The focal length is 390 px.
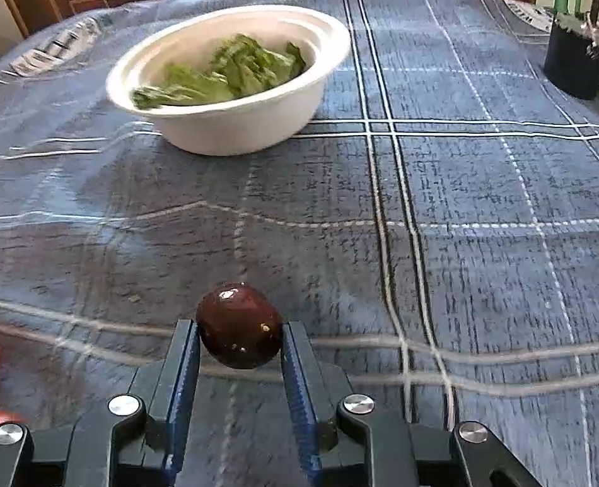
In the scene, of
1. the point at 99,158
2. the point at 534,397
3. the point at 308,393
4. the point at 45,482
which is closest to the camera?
the point at 45,482

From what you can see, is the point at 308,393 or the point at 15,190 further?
the point at 15,190

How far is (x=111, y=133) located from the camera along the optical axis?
25.5 cm

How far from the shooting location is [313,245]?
0.183 meters

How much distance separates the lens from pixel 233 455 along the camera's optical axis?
0.128 metres

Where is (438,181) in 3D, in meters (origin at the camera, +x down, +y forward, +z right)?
(-0.033, 0.202, 0.077)

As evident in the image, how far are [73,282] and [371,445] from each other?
17.4 cm

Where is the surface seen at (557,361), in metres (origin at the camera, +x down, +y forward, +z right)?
(0.050, 0.135, 0.113)

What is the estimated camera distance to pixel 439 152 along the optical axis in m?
0.215

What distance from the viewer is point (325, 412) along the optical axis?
76 millimetres

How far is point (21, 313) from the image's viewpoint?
16.8 centimetres

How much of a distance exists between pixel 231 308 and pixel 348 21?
12.64 inches

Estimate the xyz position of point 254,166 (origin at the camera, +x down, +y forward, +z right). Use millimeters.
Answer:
(-44, 218, -25)

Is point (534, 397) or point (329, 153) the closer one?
point (534, 397)

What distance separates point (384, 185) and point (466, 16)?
262 millimetres

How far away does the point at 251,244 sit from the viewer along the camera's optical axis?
18.0 centimetres

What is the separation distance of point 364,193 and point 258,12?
161 millimetres

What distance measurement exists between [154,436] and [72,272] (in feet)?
0.489

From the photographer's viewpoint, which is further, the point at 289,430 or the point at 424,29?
the point at 424,29

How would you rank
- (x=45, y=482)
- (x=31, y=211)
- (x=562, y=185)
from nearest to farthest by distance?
(x=45, y=482) → (x=562, y=185) → (x=31, y=211)

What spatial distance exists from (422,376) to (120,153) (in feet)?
0.734

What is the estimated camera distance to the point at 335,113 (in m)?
0.245

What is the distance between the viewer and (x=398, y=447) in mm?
66
